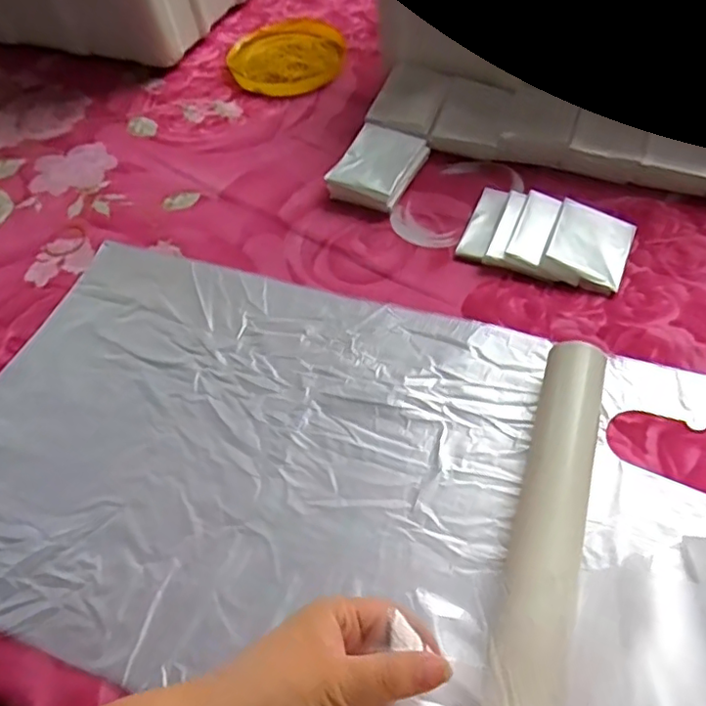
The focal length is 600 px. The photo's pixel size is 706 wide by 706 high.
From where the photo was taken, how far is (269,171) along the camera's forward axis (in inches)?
23.40

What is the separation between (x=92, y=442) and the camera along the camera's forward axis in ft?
1.465

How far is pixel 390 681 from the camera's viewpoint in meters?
0.254

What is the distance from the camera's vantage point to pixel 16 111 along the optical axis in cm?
68.9

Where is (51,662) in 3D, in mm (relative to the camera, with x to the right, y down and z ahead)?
(-178, 183, 357)

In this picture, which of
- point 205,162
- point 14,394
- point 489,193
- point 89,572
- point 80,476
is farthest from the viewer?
point 205,162

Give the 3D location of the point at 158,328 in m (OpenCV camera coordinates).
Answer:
(-0.156, -0.020, 0.491)

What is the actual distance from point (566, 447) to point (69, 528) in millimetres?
327

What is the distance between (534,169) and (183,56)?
1.404 ft

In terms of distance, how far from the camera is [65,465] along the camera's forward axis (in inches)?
17.14

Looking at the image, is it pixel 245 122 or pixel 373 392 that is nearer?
pixel 373 392

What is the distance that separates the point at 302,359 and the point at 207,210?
201mm

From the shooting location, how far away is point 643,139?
0.515 metres

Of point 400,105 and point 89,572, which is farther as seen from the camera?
point 400,105

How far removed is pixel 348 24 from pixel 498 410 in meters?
0.558

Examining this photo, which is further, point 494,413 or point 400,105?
point 400,105

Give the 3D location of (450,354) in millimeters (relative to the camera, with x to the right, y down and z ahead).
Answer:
(73, 1, 444)

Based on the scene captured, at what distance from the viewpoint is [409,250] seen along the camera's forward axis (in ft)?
1.689

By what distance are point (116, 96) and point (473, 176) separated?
419 millimetres

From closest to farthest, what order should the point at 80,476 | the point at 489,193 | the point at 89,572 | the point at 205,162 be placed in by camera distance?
the point at 89,572
the point at 80,476
the point at 489,193
the point at 205,162

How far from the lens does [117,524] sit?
401mm

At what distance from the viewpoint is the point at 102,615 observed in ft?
1.190

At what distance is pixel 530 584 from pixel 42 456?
352 mm
